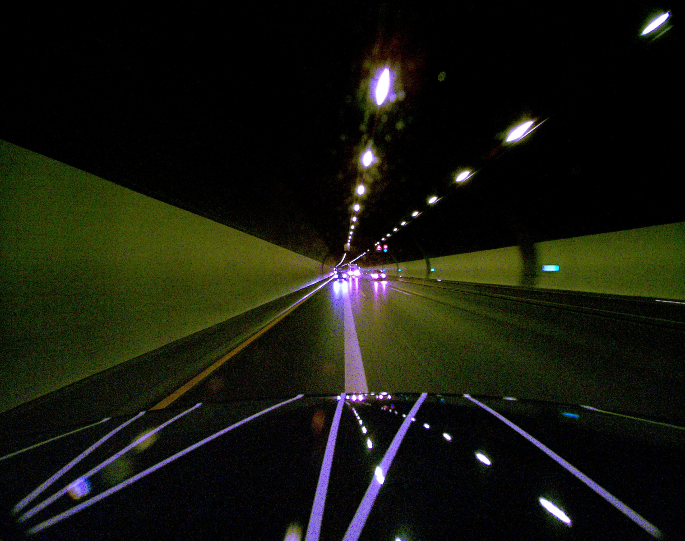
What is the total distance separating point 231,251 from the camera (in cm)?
831

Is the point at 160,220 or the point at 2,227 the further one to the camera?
the point at 160,220

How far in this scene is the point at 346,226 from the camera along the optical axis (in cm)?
3044

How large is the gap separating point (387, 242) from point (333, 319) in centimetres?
4168

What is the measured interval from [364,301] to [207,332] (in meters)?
7.97

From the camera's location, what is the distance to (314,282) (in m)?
29.5

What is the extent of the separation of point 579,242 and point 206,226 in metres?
17.6

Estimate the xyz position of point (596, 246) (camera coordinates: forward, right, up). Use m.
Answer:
(12.13, 12.75, 1.34)

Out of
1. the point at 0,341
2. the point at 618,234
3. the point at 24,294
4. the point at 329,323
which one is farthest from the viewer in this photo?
the point at 618,234

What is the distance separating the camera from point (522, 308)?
31.8ft

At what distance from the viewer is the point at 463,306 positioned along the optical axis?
10.2 m

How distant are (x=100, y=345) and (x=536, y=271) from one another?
68.3ft

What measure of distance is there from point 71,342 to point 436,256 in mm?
33834

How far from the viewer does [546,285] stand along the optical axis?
1521cm

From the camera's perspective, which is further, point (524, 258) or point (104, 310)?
point (524, 258)

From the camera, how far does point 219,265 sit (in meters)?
7.60

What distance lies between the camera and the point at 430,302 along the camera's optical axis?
11764 mm

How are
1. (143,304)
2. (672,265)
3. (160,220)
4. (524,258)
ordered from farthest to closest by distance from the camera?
(524,258)
(672,265)
(160,220)
(143,304)

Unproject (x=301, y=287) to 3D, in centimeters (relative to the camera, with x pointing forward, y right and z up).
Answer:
(2066, -362, -121)

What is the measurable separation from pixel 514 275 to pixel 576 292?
5.12 metres

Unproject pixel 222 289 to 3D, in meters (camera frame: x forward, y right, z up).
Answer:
(7.64, -3.86, -0.50)

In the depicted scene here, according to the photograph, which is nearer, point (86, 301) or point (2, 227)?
point (2, 227)

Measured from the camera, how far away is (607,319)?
6.76 m
